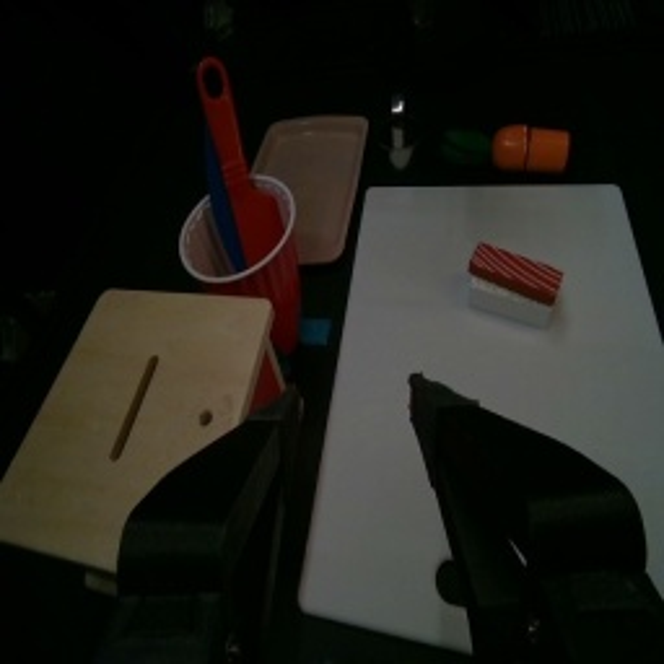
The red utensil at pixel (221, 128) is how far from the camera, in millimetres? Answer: 293 millimeters.
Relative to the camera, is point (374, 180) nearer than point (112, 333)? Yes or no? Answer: No.
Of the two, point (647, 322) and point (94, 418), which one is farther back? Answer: Point (647, 322).
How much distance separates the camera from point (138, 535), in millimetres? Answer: 72 millimeters.
